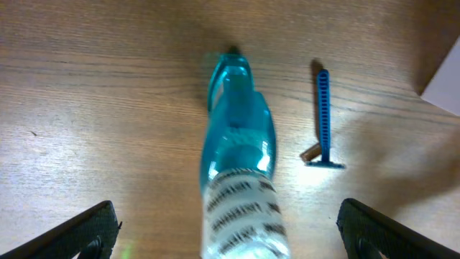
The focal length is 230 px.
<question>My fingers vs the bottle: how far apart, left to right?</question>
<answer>Right: 0.5 cm.</answer>
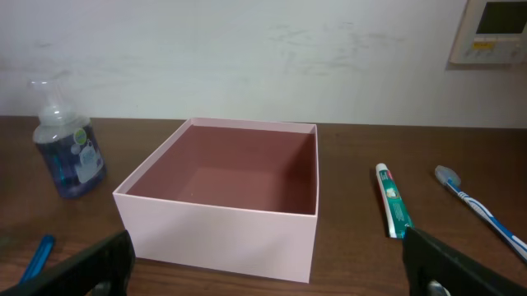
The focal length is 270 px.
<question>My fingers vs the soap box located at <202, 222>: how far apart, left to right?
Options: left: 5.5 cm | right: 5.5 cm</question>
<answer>left: 5.5 cm</answer>
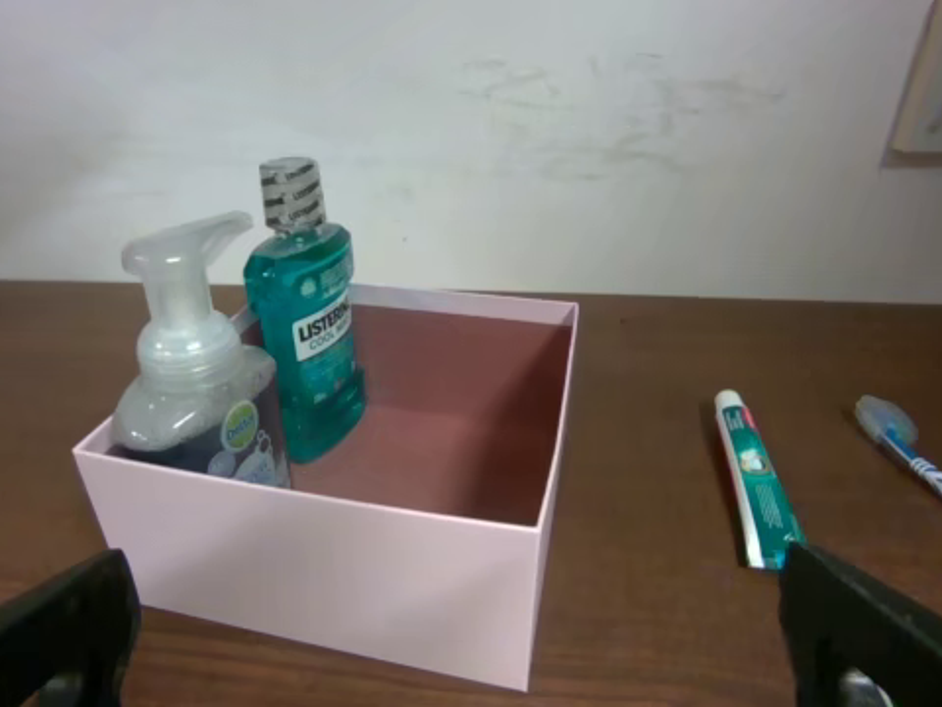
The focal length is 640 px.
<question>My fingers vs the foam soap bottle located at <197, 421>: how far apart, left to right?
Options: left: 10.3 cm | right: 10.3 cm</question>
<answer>left: 10.3 cm</answer>
